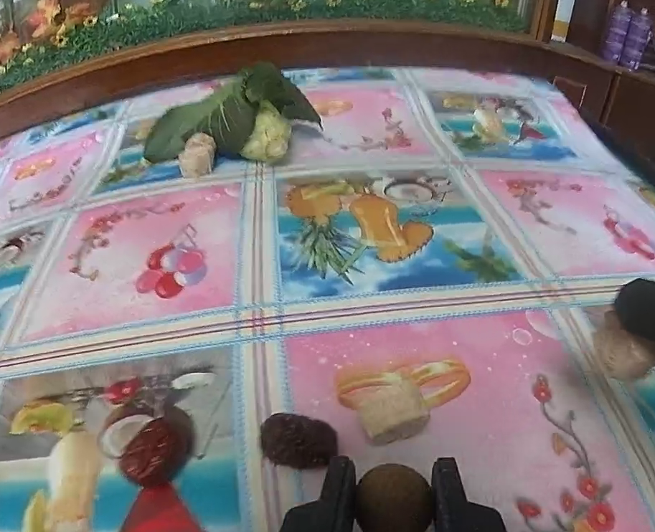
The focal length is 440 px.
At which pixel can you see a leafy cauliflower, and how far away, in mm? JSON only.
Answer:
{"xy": [255, 119], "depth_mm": 297}

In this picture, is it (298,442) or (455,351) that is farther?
(455,351)

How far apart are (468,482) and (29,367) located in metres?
0.20

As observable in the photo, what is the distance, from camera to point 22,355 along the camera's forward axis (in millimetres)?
182

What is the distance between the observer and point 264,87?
30.1 centimetres

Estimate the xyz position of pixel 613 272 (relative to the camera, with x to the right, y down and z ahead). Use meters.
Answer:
(0.163, -0.003, 0.218)

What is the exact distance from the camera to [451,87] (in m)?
0.42

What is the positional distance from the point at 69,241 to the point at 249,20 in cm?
100.4

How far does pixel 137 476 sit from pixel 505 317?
168mm

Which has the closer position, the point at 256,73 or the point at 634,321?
the point at 634,321

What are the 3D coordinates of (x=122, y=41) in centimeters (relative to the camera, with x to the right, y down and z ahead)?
(-56.0, -62.4, 98.8)

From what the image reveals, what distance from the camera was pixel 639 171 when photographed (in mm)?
341

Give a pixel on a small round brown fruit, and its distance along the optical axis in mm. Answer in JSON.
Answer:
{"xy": [394, 506], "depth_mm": 97}

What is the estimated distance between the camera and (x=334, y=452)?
0.14 metres

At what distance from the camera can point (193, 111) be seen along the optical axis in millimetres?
324

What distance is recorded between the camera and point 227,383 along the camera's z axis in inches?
6.53

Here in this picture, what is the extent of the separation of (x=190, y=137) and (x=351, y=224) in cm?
15.9

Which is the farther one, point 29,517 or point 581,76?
point 581,76

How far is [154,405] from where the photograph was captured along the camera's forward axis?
0.16 m

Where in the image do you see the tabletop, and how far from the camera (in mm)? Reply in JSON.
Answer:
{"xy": [577, 244], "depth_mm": 239}

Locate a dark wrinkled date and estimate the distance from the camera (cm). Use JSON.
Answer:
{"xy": [298, 439], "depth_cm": 13.8}

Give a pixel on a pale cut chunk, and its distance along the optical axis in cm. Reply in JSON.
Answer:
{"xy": [394, 413], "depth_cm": 15.0}
